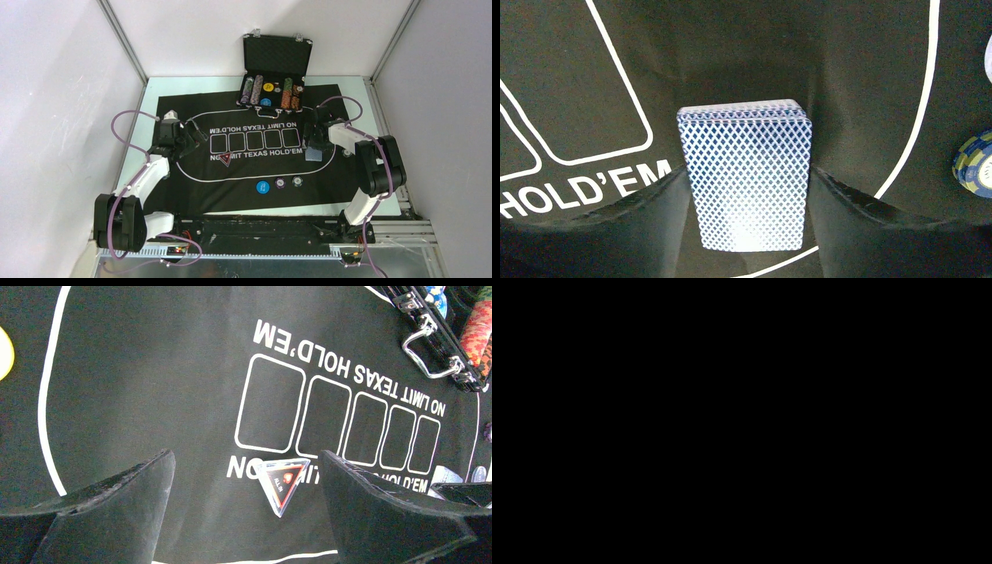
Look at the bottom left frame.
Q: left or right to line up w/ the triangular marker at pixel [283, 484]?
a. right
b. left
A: a.
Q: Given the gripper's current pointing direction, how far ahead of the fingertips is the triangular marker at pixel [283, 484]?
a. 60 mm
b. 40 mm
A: b.
